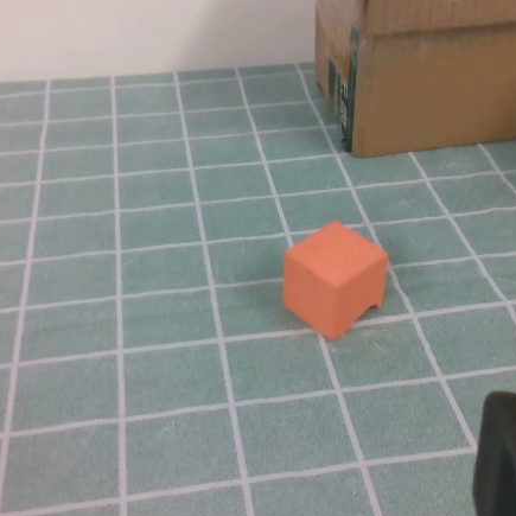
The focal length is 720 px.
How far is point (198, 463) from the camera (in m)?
0.296
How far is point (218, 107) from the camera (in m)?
0.531
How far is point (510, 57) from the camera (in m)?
0.441
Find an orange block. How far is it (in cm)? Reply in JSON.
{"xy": [335, 271], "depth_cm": 33.1}
